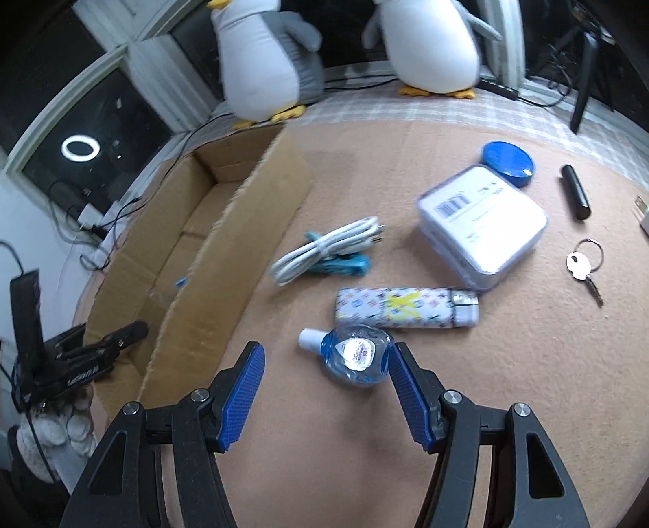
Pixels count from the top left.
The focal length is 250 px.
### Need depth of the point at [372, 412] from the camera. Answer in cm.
Close to 11.9 cm.

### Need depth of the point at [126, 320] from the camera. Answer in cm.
Close to 22.0 cm.

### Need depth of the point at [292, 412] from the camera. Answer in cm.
Close to 13.3 cm.

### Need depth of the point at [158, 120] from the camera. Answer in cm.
Close to 50.8 cm.

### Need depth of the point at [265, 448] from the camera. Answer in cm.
Close to 12.4 cm.

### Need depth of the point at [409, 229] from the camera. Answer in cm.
Close to 16.9 cm.

